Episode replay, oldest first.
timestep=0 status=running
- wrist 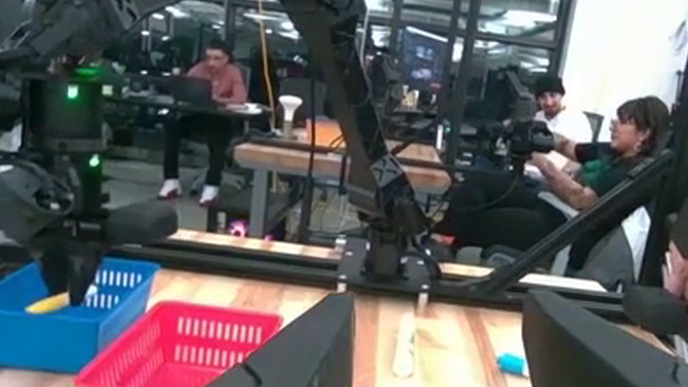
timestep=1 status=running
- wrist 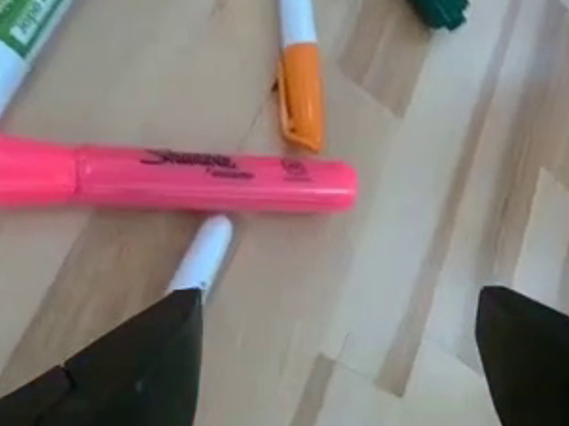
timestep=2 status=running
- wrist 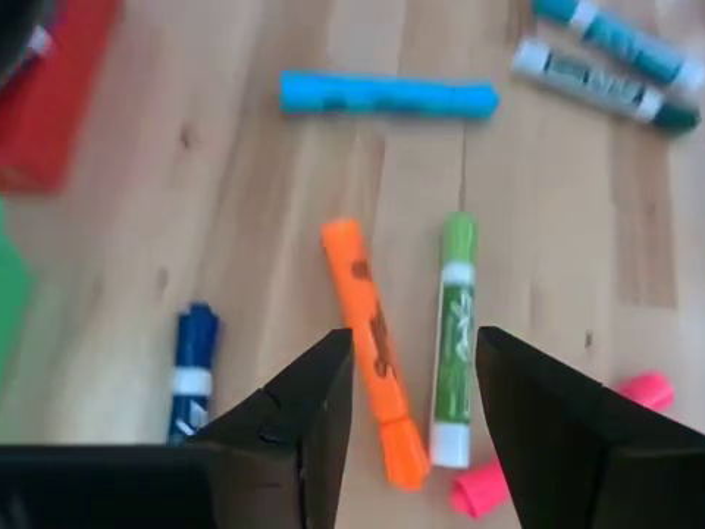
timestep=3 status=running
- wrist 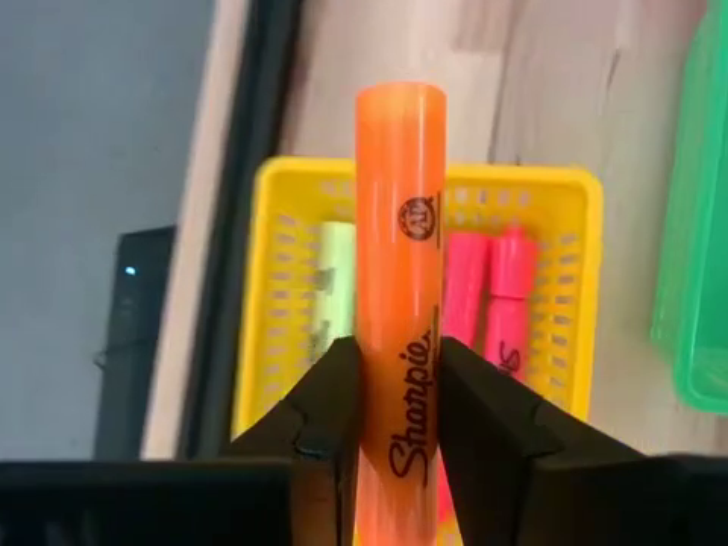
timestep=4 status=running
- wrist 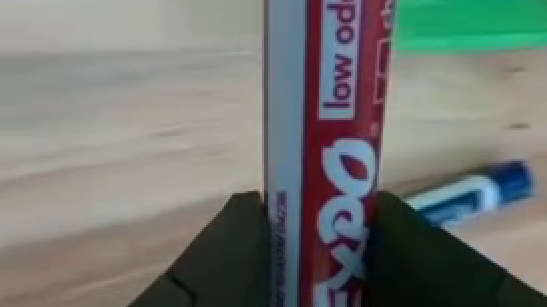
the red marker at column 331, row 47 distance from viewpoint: 8 centimetres
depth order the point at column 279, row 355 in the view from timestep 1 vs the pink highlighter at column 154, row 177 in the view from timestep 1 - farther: The point at column 279, row 355 in the view from timestep 1
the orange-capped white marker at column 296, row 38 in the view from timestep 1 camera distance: 21 centimetres
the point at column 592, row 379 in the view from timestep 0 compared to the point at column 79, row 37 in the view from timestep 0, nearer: The point at column 592, row 379 in the view from timestep 0
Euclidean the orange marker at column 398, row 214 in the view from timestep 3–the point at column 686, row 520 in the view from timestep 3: 6 centimetres
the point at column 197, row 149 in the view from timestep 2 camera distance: 25 centimetres
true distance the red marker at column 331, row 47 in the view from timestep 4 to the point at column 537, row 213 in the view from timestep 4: 28 centimetres
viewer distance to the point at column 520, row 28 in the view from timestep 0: 363 centimetres
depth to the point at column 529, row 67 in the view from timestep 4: 31 centimetres
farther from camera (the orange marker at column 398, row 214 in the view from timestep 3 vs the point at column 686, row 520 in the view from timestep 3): The orange marker at column 398, row 214 in the view from timestep 3
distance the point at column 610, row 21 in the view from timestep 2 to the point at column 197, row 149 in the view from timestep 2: 27 centimetres
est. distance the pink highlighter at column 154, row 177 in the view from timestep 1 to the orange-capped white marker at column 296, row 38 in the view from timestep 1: 8 centimetres
